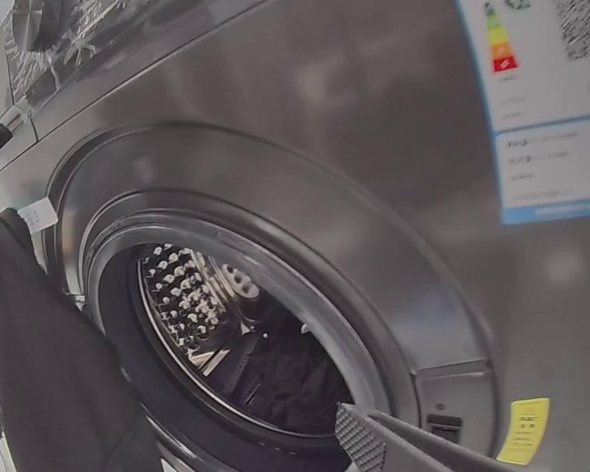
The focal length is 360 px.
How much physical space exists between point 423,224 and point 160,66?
151 millimetres

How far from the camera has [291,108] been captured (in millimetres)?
160

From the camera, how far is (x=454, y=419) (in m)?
0.20

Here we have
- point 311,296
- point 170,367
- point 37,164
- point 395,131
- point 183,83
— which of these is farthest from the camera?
point 170,367

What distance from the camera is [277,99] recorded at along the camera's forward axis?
160 mm

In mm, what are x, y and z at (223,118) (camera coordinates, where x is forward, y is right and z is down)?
(175, -34, -60)

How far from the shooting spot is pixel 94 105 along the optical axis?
0.664ft

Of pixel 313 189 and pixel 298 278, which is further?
pixel 298 278

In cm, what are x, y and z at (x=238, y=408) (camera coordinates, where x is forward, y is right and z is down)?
(42.6, -5.9, 21.6)

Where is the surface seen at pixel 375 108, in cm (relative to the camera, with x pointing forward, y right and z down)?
(14.8, 3.5, -5.1)

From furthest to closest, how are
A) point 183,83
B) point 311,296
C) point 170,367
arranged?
point 170,367, point 311,296, point 183,83

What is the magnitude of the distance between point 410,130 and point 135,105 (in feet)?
0.49

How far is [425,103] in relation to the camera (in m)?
0.14

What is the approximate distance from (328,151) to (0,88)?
29.7cm

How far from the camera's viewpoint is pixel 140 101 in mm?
189

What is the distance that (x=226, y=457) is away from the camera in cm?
37.3

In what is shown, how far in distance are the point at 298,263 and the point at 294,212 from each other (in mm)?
33

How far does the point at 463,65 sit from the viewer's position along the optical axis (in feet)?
0.42

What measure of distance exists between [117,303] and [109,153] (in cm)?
19.8

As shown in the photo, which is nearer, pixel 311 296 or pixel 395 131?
pixel 395 131

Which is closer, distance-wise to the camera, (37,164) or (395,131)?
(395,131)

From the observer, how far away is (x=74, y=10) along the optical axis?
16.7cm

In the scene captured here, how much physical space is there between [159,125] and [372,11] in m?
0.13
